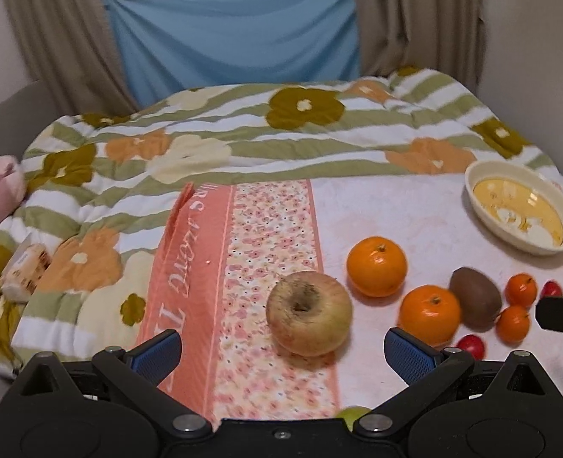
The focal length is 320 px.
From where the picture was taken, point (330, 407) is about 22.9 centimeters away.
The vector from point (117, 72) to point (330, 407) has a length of 157.8 centimeters.
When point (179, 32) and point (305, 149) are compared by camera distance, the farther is point (179, 32).
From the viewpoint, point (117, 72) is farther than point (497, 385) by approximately 116.6 centimeters.
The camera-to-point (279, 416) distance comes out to 22.8 centimeters.
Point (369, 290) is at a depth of 28.7 centimeters.
